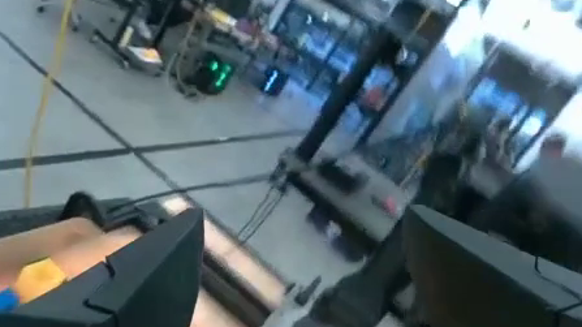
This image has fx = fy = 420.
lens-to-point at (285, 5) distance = 16.9 ft.
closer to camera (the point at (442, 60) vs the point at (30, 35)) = The point at (442, 60).
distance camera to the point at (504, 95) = 14.0 ft.
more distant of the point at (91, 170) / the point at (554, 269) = The point at (91, 170).
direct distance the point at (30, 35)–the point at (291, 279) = 9.5 ft.
